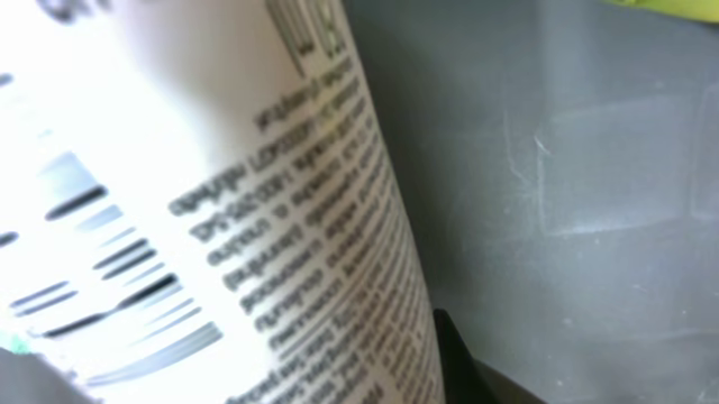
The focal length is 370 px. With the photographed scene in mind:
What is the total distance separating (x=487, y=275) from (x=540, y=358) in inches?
1.74

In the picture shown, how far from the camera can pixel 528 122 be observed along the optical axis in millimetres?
118

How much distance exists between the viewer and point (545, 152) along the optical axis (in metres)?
0.121

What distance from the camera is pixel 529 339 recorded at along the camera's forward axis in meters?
0.141

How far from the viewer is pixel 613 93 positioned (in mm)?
115

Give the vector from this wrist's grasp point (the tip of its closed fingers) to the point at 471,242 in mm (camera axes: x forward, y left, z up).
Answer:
(36, -40, 20)

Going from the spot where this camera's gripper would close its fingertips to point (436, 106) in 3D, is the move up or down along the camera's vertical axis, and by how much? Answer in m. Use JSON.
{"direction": "up", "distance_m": 0.065}

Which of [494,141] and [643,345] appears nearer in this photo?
[494,141]

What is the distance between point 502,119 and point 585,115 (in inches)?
1.06

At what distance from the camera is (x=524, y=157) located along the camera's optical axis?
4.79 inches

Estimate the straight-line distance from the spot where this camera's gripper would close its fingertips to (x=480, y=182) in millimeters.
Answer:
65

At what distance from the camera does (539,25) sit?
11.0 cm

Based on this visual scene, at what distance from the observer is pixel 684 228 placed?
0.417 ft

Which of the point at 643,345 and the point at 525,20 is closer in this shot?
the point at 525,20

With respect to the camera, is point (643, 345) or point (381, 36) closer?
point (381, 36)

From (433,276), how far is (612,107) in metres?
0.082

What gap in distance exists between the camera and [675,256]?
0.427 feet

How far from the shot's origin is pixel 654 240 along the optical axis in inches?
5.07

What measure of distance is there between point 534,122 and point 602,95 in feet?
0.074

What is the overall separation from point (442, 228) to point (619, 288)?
71mm

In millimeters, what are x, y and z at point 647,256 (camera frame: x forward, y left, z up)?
(131, -104, -19)

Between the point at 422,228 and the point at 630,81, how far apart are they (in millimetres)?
81

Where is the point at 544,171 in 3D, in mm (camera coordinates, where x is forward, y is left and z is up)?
(123, -62, 11)

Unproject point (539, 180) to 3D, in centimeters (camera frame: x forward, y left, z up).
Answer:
(12.4, -6.1, 0.8)
